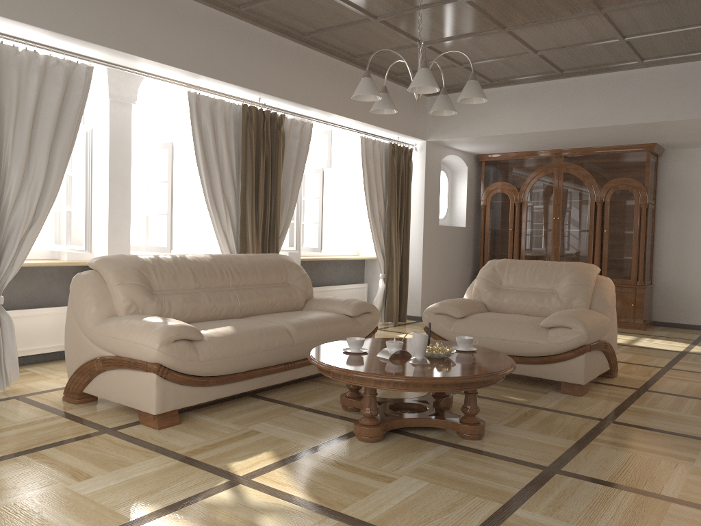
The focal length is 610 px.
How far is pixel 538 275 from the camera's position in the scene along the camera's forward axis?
4.95 meters

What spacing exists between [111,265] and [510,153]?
6216mm

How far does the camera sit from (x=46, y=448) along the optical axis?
2.91 meters

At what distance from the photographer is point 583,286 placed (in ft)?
15.4

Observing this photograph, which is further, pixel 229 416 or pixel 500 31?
pixel 500 31

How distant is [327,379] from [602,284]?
7.52 ft

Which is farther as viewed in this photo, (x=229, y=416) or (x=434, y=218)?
(x=434, y=218)

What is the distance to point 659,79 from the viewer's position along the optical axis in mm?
6107

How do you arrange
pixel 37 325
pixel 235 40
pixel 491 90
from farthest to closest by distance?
pixel 491 90
pixel 235 40
pixel 37 325

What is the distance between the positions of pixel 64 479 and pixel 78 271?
280 centimetres

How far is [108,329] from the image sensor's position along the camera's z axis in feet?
11.3

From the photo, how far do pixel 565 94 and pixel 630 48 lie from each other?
1.03 meters

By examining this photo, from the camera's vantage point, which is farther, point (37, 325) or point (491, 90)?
point (491, 90)

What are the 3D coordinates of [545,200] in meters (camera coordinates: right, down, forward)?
(2.65, -0.85, 8.26)

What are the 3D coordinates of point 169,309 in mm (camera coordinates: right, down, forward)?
(-1141, 296, 3827)

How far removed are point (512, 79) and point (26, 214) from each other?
5.23 metres

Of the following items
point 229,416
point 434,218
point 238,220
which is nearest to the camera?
point 229,416

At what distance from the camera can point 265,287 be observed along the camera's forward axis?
15.2ft

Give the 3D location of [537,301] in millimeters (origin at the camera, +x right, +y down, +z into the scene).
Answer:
(1484, 308, 4830)

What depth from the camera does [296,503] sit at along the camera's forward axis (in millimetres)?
2375

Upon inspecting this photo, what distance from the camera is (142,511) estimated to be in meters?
2.28

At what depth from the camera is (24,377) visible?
14.0ft

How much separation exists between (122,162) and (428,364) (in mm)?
3115
